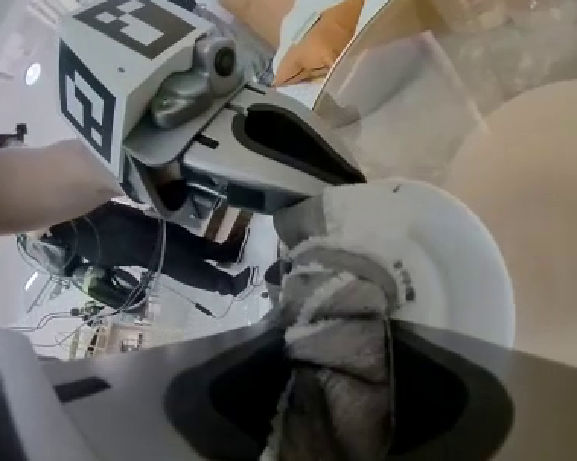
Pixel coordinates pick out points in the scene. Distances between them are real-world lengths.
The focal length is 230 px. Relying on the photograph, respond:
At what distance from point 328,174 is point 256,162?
0.042m

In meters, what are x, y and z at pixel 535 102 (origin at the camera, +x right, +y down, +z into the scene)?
(0.415, -0.216, 0.214)

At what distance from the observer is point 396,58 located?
0.916 ft

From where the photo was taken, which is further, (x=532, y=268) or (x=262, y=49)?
(x=262, y=49)

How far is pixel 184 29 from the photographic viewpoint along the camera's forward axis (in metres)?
0.103

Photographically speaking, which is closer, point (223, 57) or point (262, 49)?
point (223, 57)

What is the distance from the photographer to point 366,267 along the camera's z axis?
0.093 metres

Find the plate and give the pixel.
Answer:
(446, 259)

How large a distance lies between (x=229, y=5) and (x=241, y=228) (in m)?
1.740

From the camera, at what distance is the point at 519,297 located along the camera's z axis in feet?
0.696

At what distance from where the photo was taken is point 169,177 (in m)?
0.138

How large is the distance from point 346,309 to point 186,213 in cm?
15.1

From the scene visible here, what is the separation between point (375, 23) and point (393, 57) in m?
0.062

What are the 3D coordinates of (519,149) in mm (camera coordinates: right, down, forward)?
(373, -127, 241)

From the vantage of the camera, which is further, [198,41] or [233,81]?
[233,81]

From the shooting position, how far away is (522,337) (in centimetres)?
19.4

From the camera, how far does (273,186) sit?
0.396 ft

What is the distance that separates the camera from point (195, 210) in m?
0.183
